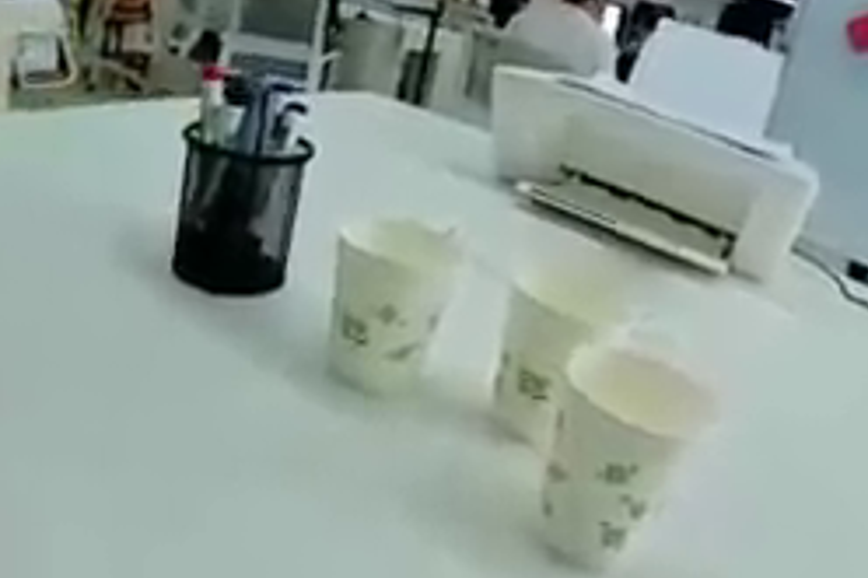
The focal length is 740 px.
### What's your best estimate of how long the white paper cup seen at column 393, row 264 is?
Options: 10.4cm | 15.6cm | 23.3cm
10.4cm

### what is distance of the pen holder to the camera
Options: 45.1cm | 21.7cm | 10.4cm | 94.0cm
45.1cm

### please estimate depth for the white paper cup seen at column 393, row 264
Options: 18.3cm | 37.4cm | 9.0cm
37.4cm

